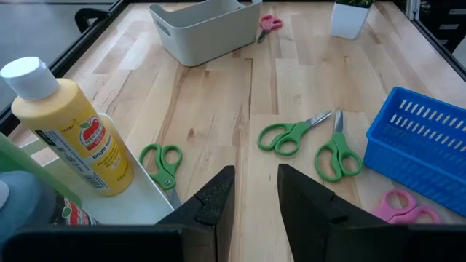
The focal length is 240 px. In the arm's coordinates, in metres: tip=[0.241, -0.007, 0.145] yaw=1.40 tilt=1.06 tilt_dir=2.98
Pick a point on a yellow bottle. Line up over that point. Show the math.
Yellow bottle: pixel (52, 108)
Where the gripper would land: (251, 259)
Error right in the image ≈ -0.150 m
Error up in the image ≈ 0.075 m
Image right, in the arm's axes = (cos(yaw), sin(yaw)) = (cos(1.40), sin(1.40)) = (0.170, 0.985)
Image up, in the arm's axes = (-sin(yaw), cos(yaw)) = (-0.985, 0.170)
Move = error right × image right + error up × image up = -0.150 × (0.170, 0.985) + 0.075 × (-0.985, 0.170) = (-0.099, -0.135) m
Goal = tip + move = (0.241, -0.007) + (-0.099, -0.135) = (0.142, -0.142) m
Distance to move = √((-0.099)² + (-0.135)²) = 0.167 m
Lined up to begin with (within 0.02 m)? 0.167 ≥ 0.02, so no
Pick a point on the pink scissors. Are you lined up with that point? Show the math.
Pink scissors: pixel (403, 215)
Where the gripper would land: (251, 259)
Error right in the image ≈ 0.166 m
Error up in the image ≈ 0.039 m
Image right, in the arm's axes = (cos(yaw), sin(yaw)) = (cos(1.40), sin(1.40)) = (0.170, 0.985)
Image up, in the arm's axes = (-sin(yaw), cos(yaw)) = (-0.985, 0.170)
Move = error right × image right + error up × image up = 0.166 × (0.170, 0.985) + 0.039 × (-0.985, 0.170) = (-0.010, 0.170) m
Goal = tip + move = (0.241, -0.007) + (-0.010, 0.170) = (0.231, 0.163) m
Distance to move = √((-0.010)² + 0.170²) = 0.170 m
Lined up (within 0.02 m)? 0.170 ≥ 0.02, so no
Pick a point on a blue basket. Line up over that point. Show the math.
Blue basket: pixel (416, 133)
Where the gripper would land: (251, 259)
Error right in the image ≈ 0.231 m
Error up in the image ≈ 0.148 m
Image right, in the arm's axes = (cos(yaw), sin(yaw)) = (cos(1.40), sin(1.40)) = (0.170, 0.985)
Image up, in the arm's axes = (-sin(yaw), cos(yaw)) = (-0.985, 0.170)
Move = error right × image right + error up × image up = 0.231 × (0.170, 0.985) + 0.148 × (-0.985, 0.170) = (-0.107, 0.253) m
Goal = tip + move = (0.241, -0.007) + (-0.107, 0.253) = (0.134, 0.246) m
Distance to move = √((-0.107)² + 0.253²) = 0.275 m
Lined up to begin with (within 0.02 m)? 0.275 ≥ 0.02, so no
